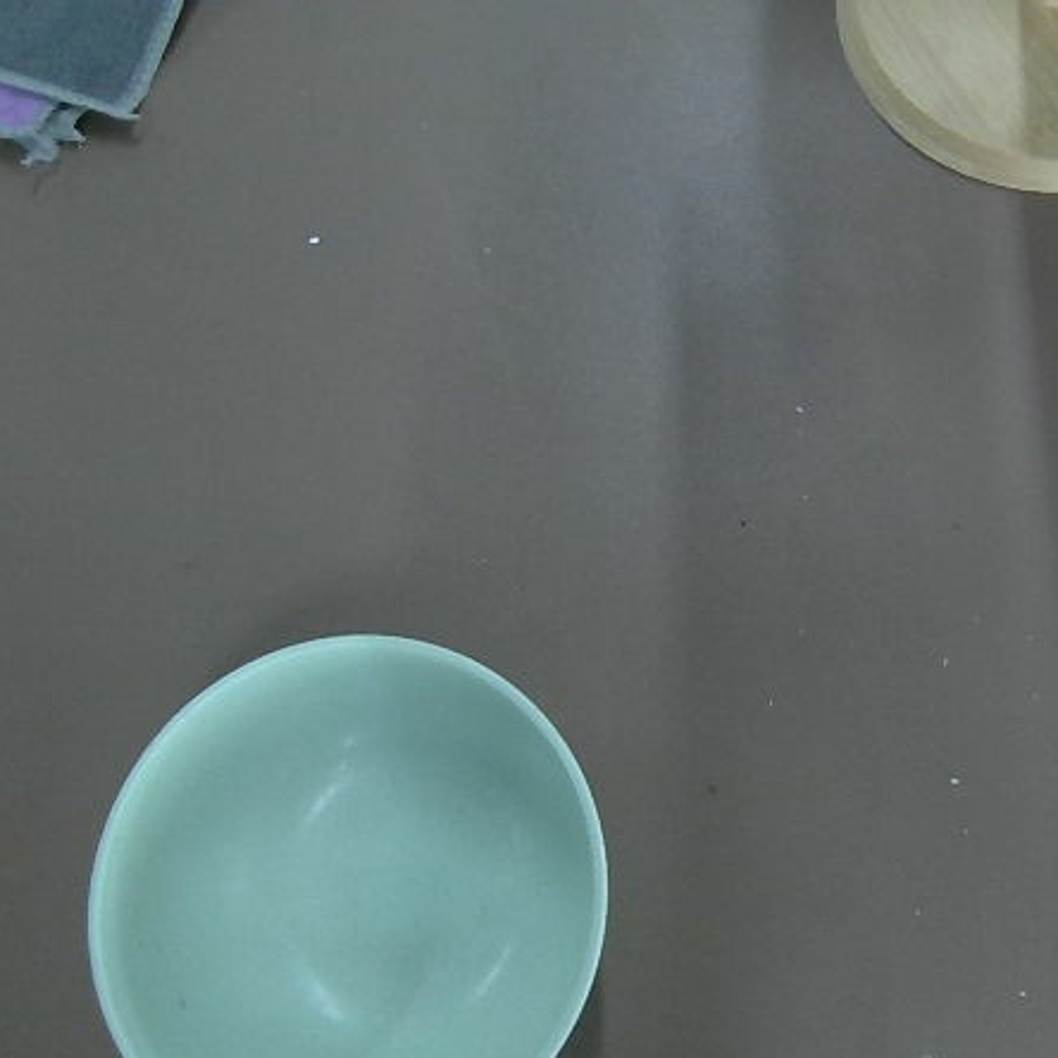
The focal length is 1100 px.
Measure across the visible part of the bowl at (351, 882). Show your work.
Physical span ≈ 13.5 cm
Edge pixels: (91, 890), (606, 890)
Span in the image = 606 − 91 = 515 px
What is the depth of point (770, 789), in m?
0.344
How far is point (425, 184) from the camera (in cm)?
39.6
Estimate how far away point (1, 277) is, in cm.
39.0
